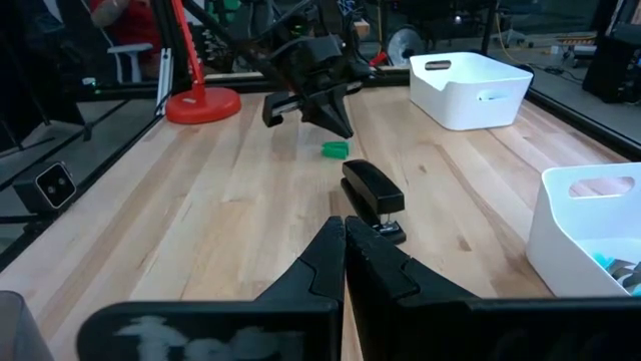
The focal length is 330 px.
The depth of point <18, 125> exceeds that of point <209, 227> by 231 cm.
The depth of point <602, 76> exceeds that of point <237, 260> by 247 cm.
As far as I can tell, point <95, 220> is 37 cm from the camera.
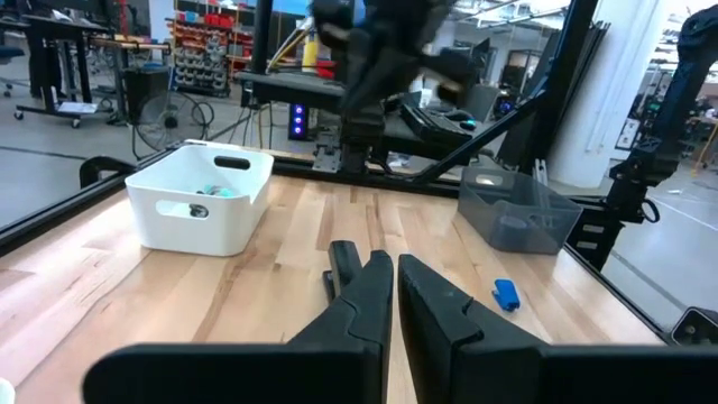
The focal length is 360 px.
The depth of point <637, 33> exceeds that of point <407, 149> by 235 cm.
As far as I can tell, point <609, 309> is 47 cm from the camera.
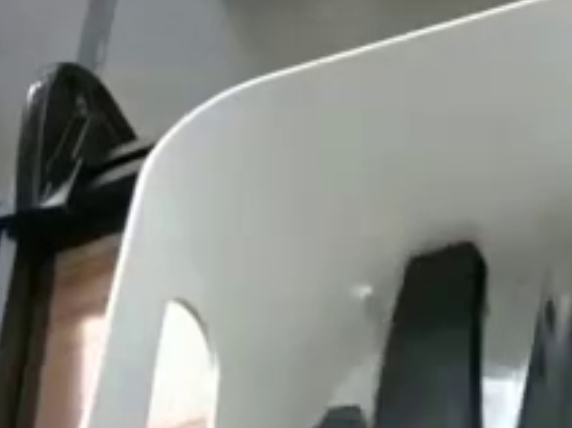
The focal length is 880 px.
As far as I can tell, point <17, 269> is 32 cm from the camera.
